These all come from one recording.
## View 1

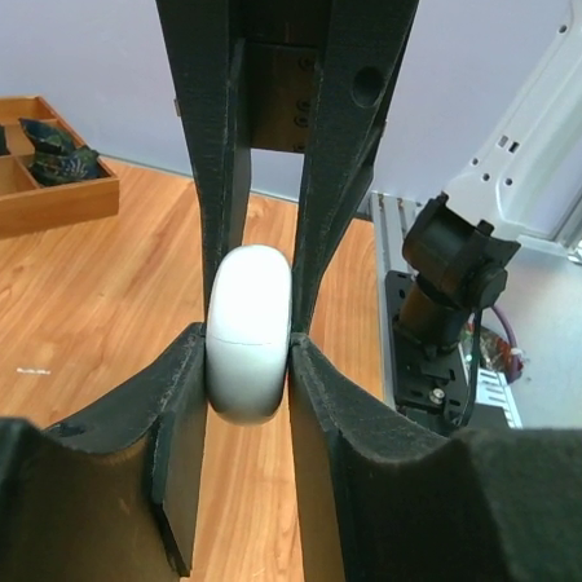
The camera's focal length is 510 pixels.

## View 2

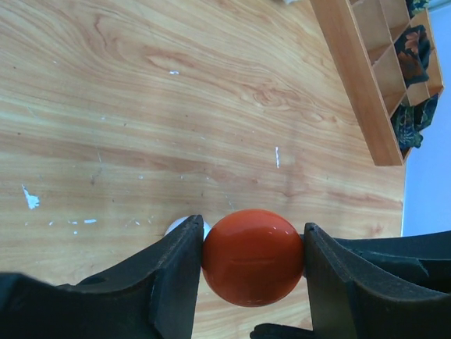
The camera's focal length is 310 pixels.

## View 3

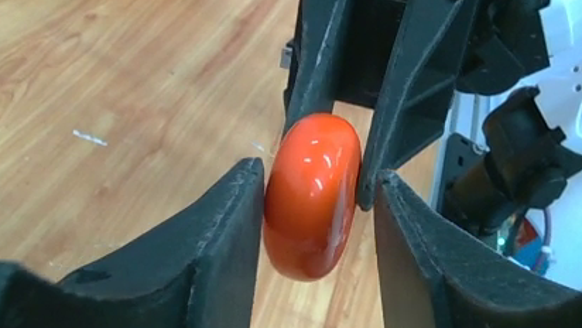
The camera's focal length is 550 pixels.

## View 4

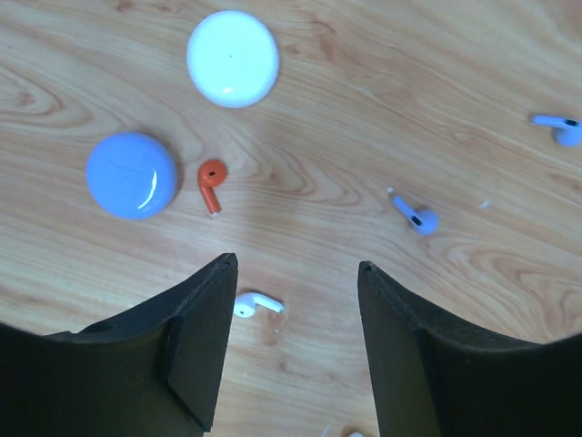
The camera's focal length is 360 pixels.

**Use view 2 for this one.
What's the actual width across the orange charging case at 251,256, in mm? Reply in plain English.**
Somewhere near 46 millimeters.

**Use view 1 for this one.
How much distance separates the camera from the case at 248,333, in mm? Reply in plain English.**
Around 118 millimeters.

